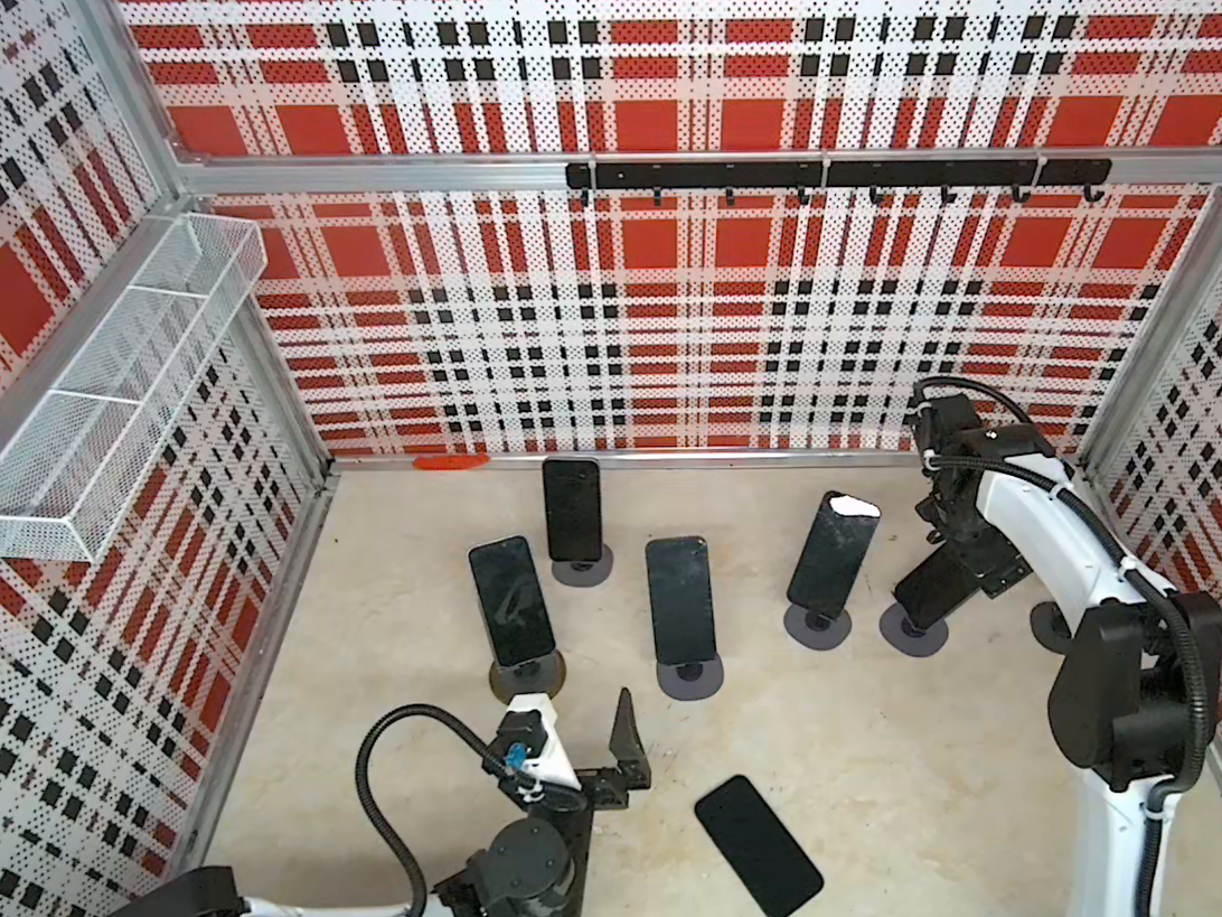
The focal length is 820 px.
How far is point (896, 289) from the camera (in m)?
1.068
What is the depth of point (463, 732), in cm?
66.4
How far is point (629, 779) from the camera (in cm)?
72.6
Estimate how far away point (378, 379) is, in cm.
116.7
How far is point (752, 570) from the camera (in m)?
1.104
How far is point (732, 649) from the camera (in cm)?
102.4
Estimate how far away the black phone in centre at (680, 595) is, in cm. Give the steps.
Endpoints: (674, 535), (686, 655)
True span ≈ 13.7 cm
Span in the image = sqrt((686 - 674)^2 + (655 - 535)^2) = 121 px
Distance from the camera = focal length * true span / span in the image = 820 * 13.7 / 121 = 92.8 cm
